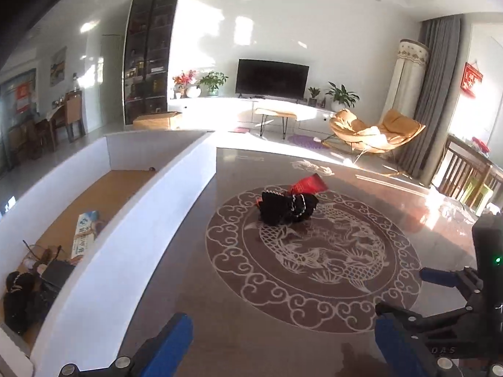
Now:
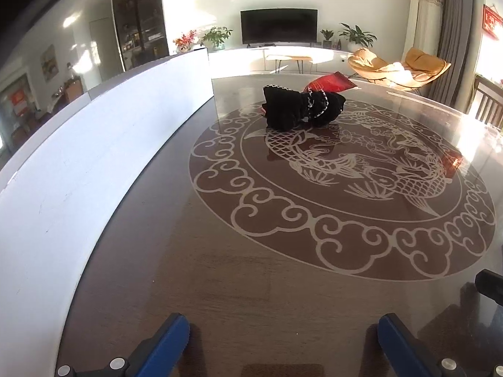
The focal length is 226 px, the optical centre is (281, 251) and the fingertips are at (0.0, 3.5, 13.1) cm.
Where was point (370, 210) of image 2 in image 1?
[324, 290]
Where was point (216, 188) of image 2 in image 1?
[229, 270]
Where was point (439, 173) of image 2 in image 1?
[379, 259]
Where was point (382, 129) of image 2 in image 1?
[343, 222]
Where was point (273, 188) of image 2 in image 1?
[265, 274]
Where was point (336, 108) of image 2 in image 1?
[310, 210]
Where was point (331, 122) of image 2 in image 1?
[306, 219]
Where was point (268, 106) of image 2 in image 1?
[263, 207]
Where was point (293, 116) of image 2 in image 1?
[280, 217]
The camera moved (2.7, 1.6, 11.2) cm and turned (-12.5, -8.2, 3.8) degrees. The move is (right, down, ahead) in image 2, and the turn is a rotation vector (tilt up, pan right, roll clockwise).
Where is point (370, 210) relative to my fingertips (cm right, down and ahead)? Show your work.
In image 1: (324, 290)
Lens distortion: too large to triangulate
Depth by eye ≈ 15.8 cm
Right of the camera ≈ 6.7 cm
Down from the camera ≈ -3.1 cm
Offset = (right, down, depth) - fingertips = (6.7, -3.1, 15.8) - (0.0, 3.5, 13.1) = (6.7, -6.6, 2.7) cm
Would the fingertips close on that exact spot? no
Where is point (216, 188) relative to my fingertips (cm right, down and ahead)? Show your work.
In image 1: (229, 270)
Lens distortion: small
Without the rotation = (229, 270) rotated by (12.5, 8.2, -3.8) degrees = (262, 223)
Parallax in x = 262 - 216 = 46 px
Pixels from centre = 262 - 281 = -19 px
Depth = (focal length · move right - pixels from centre · move ahead) / parallax = (226 · 2.7 - (-19) · 11.2) / 46 = (610.2 - (-212.8)) / 46 = 823 / 46 = 17.9 cm
Right of the camera ≈ -5.5 cm
Down from the camera ≈ -5.3 cm
Offset = (right, down, depth) - fingertips = (-5.5, -5.3, 17.9) - (0.0, 3.5, 13.1) = (-5.5, -8.8, 4.8) cm
Would the fingertips close on that exact spot? no
